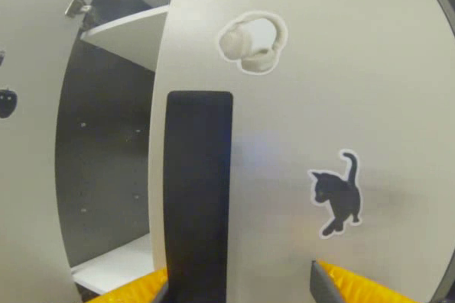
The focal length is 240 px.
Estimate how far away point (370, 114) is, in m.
0.143
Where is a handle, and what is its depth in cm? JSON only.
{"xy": [198, 206], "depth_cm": 11.3}
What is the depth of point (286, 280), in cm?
15.2
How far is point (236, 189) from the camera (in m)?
0.154
